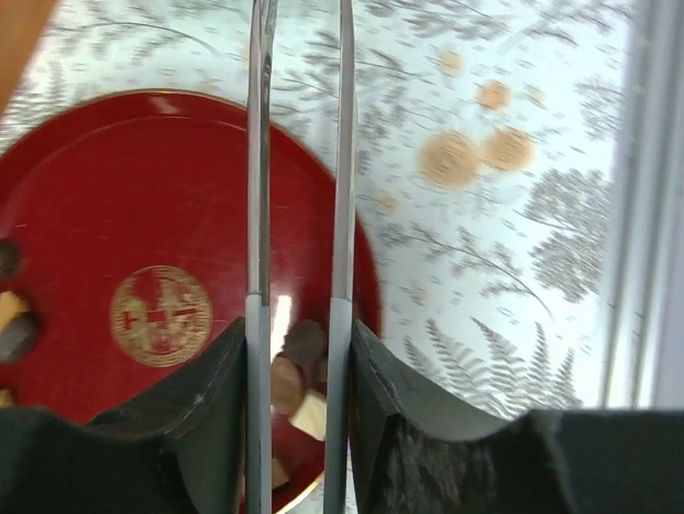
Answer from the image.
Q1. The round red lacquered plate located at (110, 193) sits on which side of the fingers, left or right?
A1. left

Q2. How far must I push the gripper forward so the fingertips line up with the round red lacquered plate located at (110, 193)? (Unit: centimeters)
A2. 17 cm

